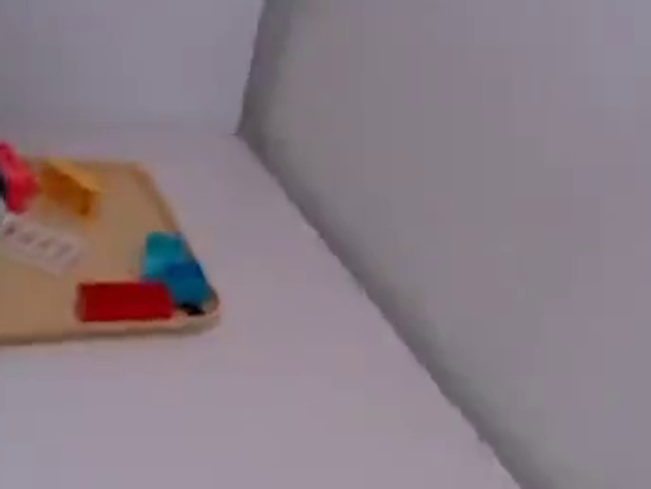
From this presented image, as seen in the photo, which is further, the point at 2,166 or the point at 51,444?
the point at 2,166

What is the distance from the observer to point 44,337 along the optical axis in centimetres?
52.3

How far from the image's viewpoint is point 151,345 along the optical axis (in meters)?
0.552

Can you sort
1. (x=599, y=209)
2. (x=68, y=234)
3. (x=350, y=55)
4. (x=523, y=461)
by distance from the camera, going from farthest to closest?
(x=350, y=55), (x=68, y=234), (x=523, y=461), (x=599, y=209)

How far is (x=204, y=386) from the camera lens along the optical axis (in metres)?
0.527

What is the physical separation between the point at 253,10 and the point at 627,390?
62.6 cm

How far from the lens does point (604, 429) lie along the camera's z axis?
488mm

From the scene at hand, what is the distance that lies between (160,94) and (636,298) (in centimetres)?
61.7

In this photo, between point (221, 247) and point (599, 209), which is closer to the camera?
point (599, 209)

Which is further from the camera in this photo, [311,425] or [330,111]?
[330,111]

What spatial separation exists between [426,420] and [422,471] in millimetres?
56

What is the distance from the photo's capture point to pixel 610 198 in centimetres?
48.9

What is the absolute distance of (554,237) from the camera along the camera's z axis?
1.740 feet

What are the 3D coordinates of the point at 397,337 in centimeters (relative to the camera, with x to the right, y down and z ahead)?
(6.5, 8.3, 65.1)

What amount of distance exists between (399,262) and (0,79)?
0.468m

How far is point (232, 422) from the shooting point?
0.503m

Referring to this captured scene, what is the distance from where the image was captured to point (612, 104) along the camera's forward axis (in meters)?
0.489

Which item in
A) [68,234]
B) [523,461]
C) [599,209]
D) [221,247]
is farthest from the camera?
[221,247]

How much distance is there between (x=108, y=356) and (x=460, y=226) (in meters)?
0.297

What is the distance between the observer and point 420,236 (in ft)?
2.179

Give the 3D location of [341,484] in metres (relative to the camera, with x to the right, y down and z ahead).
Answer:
(0.011, 0.159, 0.479)

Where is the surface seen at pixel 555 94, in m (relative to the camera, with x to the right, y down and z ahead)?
(0.167, -0.107, 0.531)

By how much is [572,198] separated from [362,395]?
0.215 metres
